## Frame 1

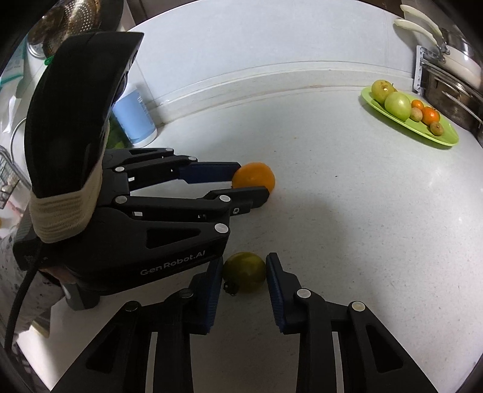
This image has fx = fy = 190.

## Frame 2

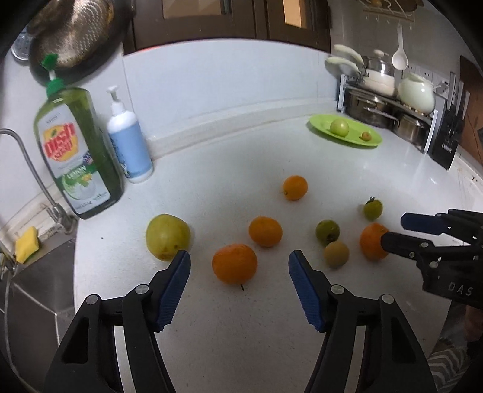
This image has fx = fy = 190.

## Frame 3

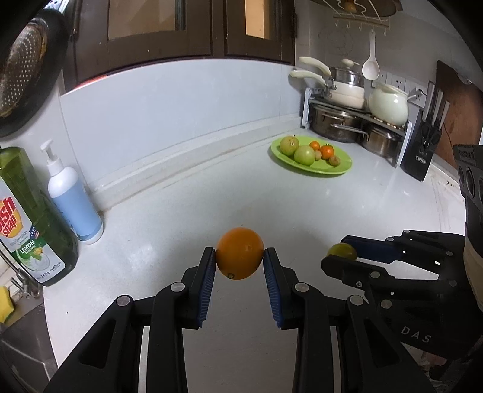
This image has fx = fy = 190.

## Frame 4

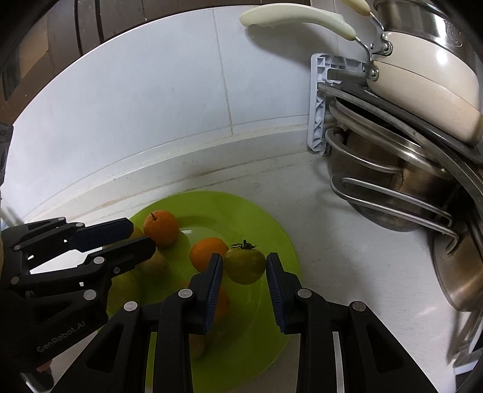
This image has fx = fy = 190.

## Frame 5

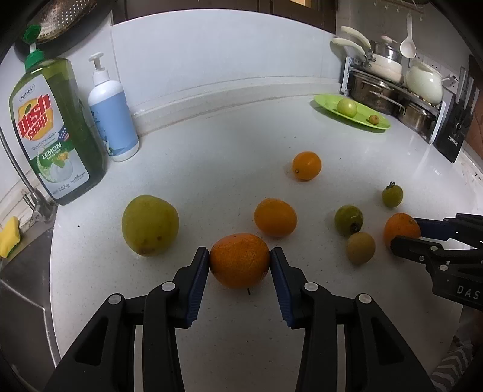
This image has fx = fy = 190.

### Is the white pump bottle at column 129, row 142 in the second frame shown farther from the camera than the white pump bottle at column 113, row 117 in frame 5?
Yes.

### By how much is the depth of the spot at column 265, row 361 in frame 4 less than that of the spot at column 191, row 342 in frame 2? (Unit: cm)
2.8 centimeters.

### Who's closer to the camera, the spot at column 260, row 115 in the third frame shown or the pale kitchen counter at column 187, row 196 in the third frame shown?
The pale kitchen counter at column 187, row 196 in the third frame shown.

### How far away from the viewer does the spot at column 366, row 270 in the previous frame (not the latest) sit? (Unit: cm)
15.4 centimeters.

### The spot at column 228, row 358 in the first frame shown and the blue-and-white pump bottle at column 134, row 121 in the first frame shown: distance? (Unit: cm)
36.4 centimeters.

